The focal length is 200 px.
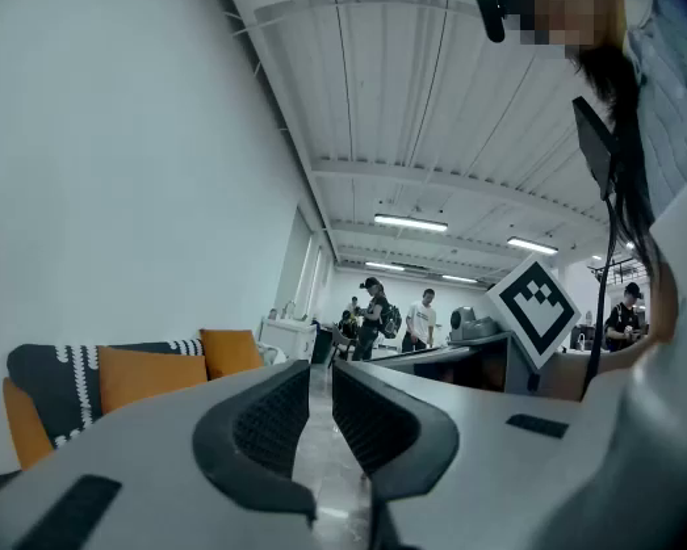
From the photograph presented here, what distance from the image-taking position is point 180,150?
72.5 cm

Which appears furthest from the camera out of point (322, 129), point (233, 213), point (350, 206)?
point (350, 206)

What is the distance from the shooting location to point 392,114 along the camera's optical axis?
5.210 feet

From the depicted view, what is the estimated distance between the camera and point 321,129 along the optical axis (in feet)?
6.112

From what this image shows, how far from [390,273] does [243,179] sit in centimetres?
420.6

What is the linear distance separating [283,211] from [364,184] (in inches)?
52.48

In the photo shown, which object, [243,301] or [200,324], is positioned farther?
[243,301]

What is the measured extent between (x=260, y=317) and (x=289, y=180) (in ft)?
5.422

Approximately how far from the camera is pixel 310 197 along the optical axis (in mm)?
3114

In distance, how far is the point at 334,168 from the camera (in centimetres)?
229.8

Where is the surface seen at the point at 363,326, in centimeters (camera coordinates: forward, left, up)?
(250.2, -25.5, -65.3)

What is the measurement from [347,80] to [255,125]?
2.945ft

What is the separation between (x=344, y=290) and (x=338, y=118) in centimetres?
393.9

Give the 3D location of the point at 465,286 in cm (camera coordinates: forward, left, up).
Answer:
(484.1, -318.8, -33.3)

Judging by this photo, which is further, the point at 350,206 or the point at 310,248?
the point at 310,248

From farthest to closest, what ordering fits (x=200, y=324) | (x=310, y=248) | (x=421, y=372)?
1. (x=310, y=248)
2. (x=200, y=324)
3. (x=421, y=372)

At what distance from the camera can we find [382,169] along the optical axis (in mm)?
2253

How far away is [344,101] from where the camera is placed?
150.0 cm

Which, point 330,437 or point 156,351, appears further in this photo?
point 330,437

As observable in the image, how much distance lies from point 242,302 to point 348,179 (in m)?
2.211

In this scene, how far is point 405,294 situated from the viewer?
15.947ft

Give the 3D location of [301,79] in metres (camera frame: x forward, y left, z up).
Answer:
(1.268, 0.325, 1.738)

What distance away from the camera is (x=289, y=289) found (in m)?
3.305
